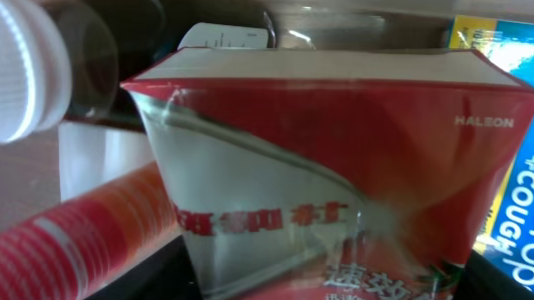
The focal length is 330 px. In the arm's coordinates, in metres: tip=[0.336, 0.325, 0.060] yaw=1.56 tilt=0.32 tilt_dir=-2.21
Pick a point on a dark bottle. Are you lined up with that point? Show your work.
Dark bottle: at (81, 41)
Spot straight below the gripper: (312, 241)
Error right in the picture ≈ -0.054 m
Error up in the picture ≈ 0.056 m
Picture right, in the arm's axes = (cos(yaw), sin(yaw)) = (cos(1.56), sin(1.56)) = (0.011, 1.000)
Picture up, in the arm's axes = (-sin(yaw), cos(yaw)) = (-1.000, 0.011)
Move = error right × picture right + error up × picture up = -0.054 × (0.011, 1.000) + 0.056 × (-1.000, 0.011) = (-0.057, -0.053) m
Goal = tip + move = (0.336, 0.325) + (-0.057, -0.053) = (0.279, 0.272) m
Distance to move = √((-0.057)² + (-0.053)²) = 0.078 m
Lined up (within 0.02 m)? 0.078 ≥ 0.02, so no
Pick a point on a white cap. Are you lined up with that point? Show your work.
White cap: at (32, 58)
Spot straight below the gripper: (312, 241)
Error right in the picture ≈ -0.053 m
Error up in the picture ≈ 0.052 m
Picture right, in the arm's axes = (cos(yaw), sin(yaw)) = (cos(1.56), sin(1.56)) = (0.011, 1.000)
Picture up, in the arm's axes = (-sin(yaw), cos(yaw)) = (-1.000, 0.011)
Move = error right × picture right + error up × picture up = -0.053 × (0.011, 1.000) + 0.052 × (-1.000, 0.011) = (-0.053, -0.052) m
Goal = tip + move = (0.336, 0.325) + (-0.053, -0.052) = (0.283, 0.273) m
Distance to move = √((-0.053)² + (-0.052)²) = 0.074 m
Lined up (within 0.02 m)? 0.074 ≥ 0.02, so no
